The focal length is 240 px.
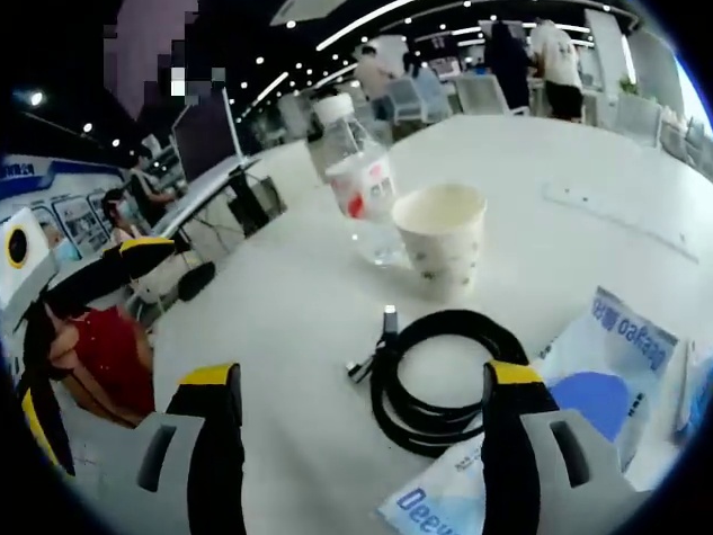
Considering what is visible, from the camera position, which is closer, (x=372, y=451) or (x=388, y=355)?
(x=372, y=451)

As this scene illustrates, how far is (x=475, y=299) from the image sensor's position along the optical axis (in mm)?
181

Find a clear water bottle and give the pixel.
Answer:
(357, 177)

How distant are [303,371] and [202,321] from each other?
0.216 metres

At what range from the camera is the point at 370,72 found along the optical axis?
236.7 cm

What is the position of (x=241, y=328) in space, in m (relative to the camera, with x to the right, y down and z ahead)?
(-0.138, 0.074, 0.257)

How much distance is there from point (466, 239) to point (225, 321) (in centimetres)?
29.4

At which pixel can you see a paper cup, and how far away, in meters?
(442, 235), 0.139 meters

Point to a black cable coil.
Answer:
(445,380)

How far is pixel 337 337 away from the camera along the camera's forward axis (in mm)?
205

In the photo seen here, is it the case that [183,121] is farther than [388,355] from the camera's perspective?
Yes

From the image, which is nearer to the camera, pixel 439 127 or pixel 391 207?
pixel 391 207

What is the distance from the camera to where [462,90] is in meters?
1.694

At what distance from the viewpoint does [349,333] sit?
203 mm

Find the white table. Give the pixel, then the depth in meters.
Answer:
(287, 301), 0.266 meters

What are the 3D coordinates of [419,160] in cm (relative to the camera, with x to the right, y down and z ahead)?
(13.3, -22.7, 45.8)

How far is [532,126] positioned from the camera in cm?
45.5

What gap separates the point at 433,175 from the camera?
15.09 inches

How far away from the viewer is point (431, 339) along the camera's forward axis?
0.560 ft

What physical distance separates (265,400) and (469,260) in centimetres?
20.2

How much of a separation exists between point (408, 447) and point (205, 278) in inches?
16.42
